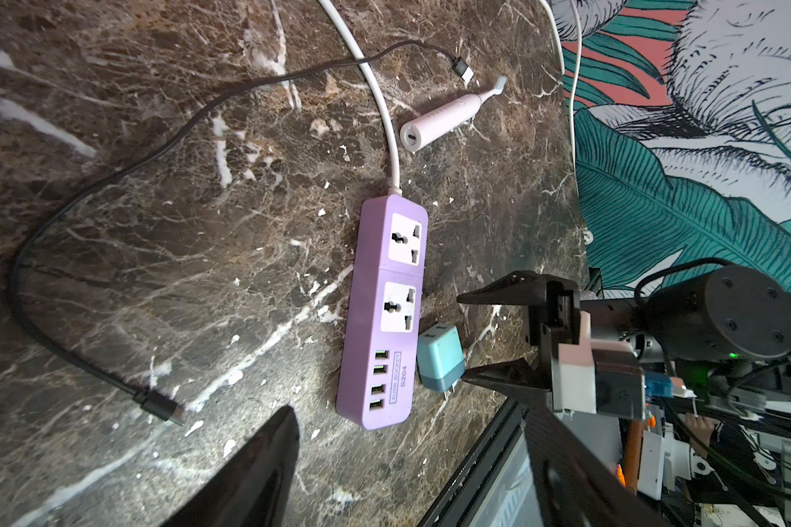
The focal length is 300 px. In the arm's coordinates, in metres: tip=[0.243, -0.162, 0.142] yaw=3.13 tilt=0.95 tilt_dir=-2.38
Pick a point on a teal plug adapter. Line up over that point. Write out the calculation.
Teal plug adapter: at (440, 362)
Going straight down, the gripper lands at: (260, 358)
Offset right in the picture ≈ 0.137 m
Offset up in the picture ≈ -0.017 m
Picture right, in the arm's axes = (cos(yaw), sin(yaw)) = (cos(3.13), sin(3.13)) = (-1.000, 0.012)
Picture up, in the arm's axes = (-sin(yaw), cos(yaw)) = (-0.012, -1.000)
Move = offset right × picture right + offset up × picture up = 0.137 × (-1.000, 0.012) + (-0.017) × (-0.012, -1.000) = (-0.137, 0.019) m
Goal = tip + move = (0.243, -0.162) + (-0.137, 0.019) = (0.106, -0.143) m
Length of the move = √((-0.137)² + 0.019²) = 0.138 m
Lined up before the move (within 0.02 m)? 0.138 ≥ 0.02, so no
